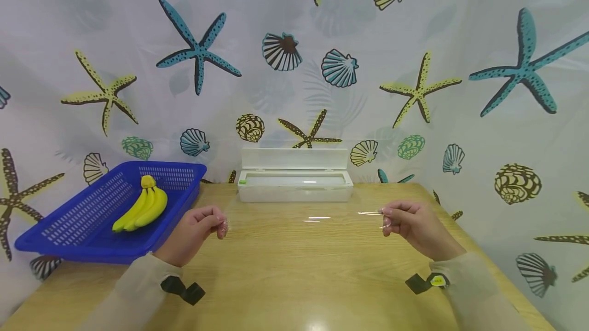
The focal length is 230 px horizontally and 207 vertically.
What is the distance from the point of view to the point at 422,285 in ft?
1.195

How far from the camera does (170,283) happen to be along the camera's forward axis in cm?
34.0

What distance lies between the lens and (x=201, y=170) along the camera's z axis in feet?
2.217

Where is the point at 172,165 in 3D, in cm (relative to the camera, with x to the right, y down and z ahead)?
(-38.6, 0.1, 73.7)

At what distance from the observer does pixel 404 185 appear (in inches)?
32.02

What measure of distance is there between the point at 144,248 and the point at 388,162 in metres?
0.712

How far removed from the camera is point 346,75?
592mm

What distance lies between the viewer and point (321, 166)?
2.415 ft

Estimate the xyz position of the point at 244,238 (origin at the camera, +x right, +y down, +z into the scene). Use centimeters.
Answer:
(-12.5, 20.9, 59.0)

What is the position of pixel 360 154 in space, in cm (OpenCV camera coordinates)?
(21.8, -3.6, 74.9)

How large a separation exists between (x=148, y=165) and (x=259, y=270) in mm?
505

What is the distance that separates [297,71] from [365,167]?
408 mm

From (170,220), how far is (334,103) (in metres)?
0.516

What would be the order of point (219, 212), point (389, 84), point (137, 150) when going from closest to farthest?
1. point (219, 212)
2. point (389, 84)
3. point (137, 150)

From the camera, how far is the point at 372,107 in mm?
655

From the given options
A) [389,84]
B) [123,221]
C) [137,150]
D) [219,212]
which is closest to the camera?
[219,212]

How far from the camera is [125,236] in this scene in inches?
21.68

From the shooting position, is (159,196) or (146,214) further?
(159,196)

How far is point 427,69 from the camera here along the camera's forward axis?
597 millimetres

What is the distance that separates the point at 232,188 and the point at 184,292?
1.436 feet

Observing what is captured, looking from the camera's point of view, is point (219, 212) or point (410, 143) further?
point (410, 143)

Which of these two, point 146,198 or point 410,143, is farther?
point 410,143

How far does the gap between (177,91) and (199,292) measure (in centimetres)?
51.7
